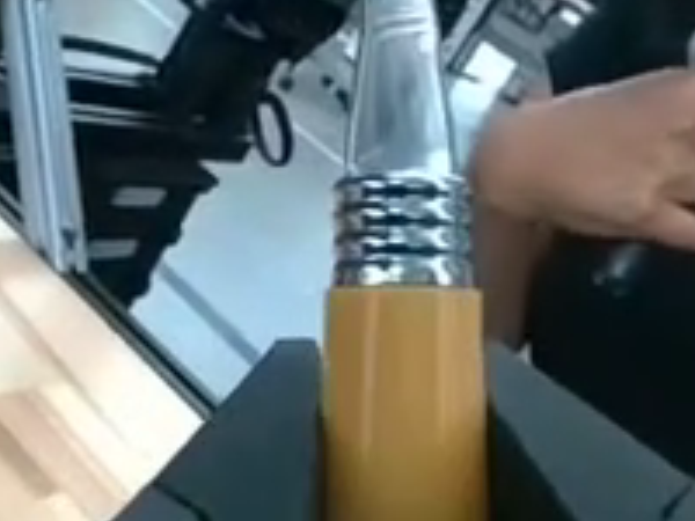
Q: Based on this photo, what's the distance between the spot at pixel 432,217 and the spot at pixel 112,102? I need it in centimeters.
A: 64
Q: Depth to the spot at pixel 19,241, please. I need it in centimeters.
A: 51
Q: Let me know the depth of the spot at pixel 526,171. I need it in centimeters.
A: 59
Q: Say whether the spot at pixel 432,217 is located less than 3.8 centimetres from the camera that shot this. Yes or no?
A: no
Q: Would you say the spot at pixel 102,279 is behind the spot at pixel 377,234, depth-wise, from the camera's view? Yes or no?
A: yes
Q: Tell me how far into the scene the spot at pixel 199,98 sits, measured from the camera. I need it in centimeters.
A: 73
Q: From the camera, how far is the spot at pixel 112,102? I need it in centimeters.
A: 70
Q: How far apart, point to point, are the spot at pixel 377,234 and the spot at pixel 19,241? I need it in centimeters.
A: 45
